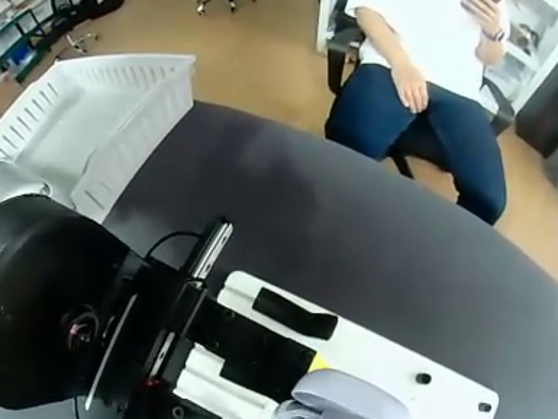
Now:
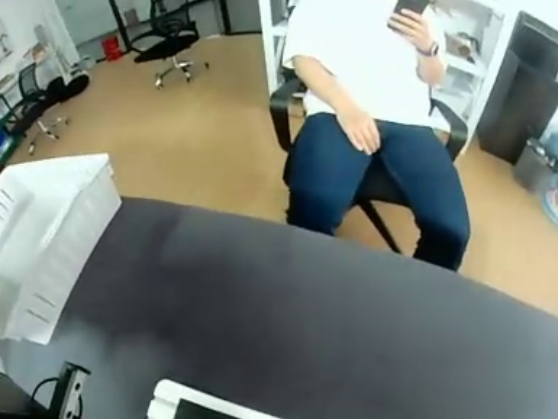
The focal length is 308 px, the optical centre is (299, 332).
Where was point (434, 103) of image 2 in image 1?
[485, 81]
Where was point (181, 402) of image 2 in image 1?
[263, 291]
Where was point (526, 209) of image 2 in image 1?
[548, 202]
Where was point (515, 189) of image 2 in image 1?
[541, 180]
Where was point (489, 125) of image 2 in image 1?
[530, 115]
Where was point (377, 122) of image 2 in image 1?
[429, 85]
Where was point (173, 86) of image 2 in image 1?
[215, 13]
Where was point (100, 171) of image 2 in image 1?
[184, 70]
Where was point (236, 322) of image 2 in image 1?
[312, 229]
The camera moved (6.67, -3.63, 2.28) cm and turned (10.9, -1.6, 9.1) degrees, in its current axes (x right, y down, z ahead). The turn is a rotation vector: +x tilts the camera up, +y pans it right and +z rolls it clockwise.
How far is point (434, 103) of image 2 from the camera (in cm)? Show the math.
Same point in image 1: (485, 81)
Lens distortion: too large to triangulate
Depth ≈ 76.3 cm
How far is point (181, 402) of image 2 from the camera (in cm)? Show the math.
Same point in image 1: (263, 291)
Lens distortion: too large to triangulate
Depth ≈ 22.4 cm
